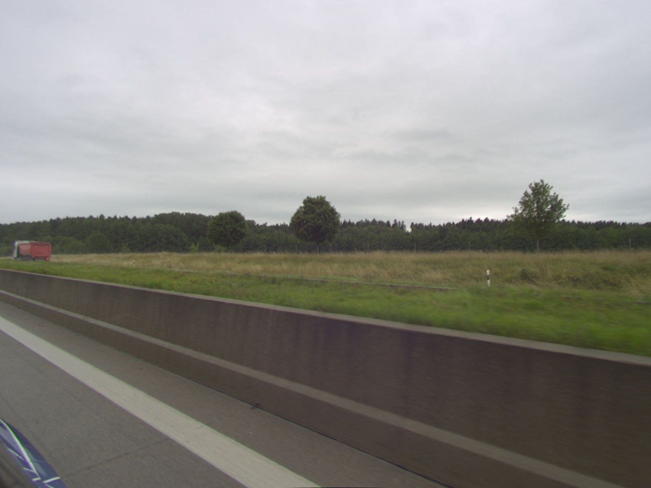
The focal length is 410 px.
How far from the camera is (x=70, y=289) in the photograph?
325 inches

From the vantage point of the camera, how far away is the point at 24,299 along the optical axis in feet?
34.1

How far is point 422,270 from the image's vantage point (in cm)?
2896

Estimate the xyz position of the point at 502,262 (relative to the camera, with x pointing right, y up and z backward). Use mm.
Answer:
(12483, -1251, -28209)

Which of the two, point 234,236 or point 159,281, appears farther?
point 234,236

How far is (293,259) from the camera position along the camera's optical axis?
139 feet

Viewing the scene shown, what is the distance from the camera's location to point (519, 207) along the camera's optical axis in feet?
125

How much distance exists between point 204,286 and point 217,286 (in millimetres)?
594

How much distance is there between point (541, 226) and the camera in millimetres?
37660

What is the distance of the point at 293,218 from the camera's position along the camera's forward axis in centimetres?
5222

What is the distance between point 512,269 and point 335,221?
29.2m

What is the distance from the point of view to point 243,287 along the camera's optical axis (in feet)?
24.2

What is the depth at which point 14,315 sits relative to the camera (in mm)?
9772

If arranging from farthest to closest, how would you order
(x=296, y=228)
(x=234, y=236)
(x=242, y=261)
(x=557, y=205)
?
(x=234, y=236) > (x=296, y=228) > (x=242, y=261) > (x=557, y=205)

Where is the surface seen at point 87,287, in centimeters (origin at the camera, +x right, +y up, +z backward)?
(-430, -76, -753)

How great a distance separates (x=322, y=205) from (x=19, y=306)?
144 feet

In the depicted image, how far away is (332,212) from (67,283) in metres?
45.5

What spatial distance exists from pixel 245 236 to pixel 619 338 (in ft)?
225

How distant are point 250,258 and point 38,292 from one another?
37.7 meters

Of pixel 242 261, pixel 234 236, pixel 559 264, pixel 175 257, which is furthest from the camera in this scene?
pixel 234 236

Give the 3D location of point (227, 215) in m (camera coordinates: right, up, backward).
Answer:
(-16.44, 4.66, -68.96)

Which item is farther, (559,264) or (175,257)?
(175,257)

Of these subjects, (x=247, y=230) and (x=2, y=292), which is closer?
(x=2, y=292)
